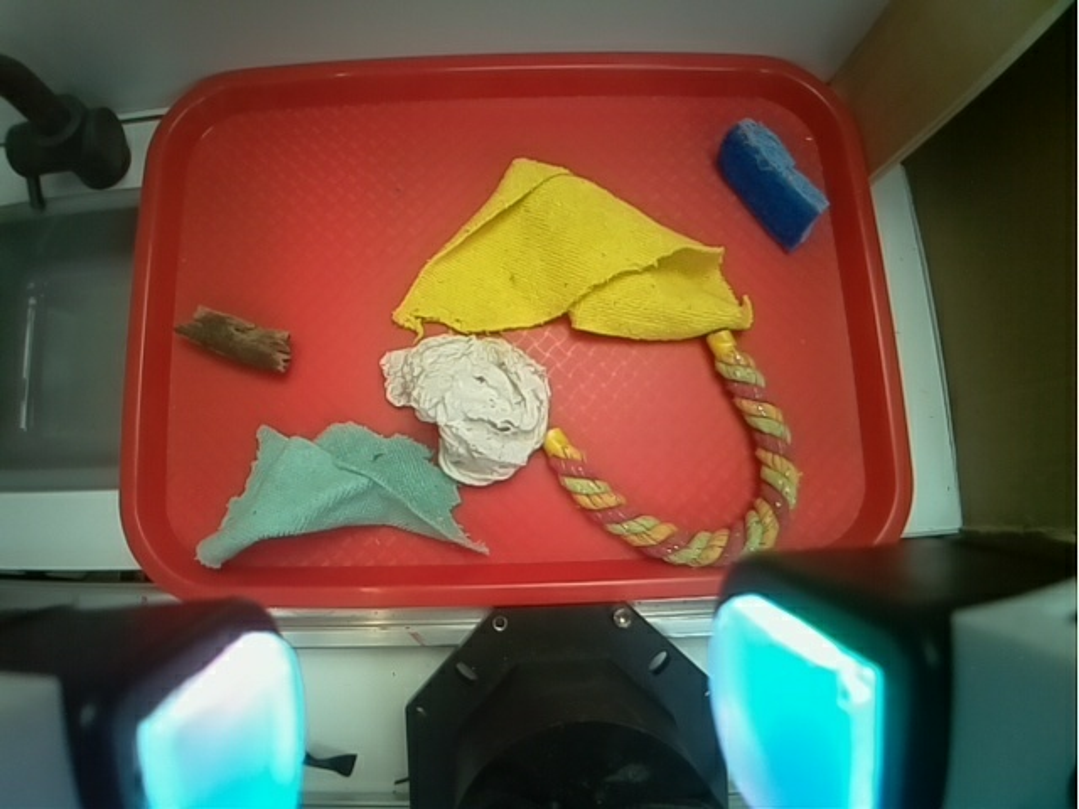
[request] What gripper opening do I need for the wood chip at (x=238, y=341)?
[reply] approx. 2.2 centimetres
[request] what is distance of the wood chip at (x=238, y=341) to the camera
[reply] approx. 27.9 centimetres
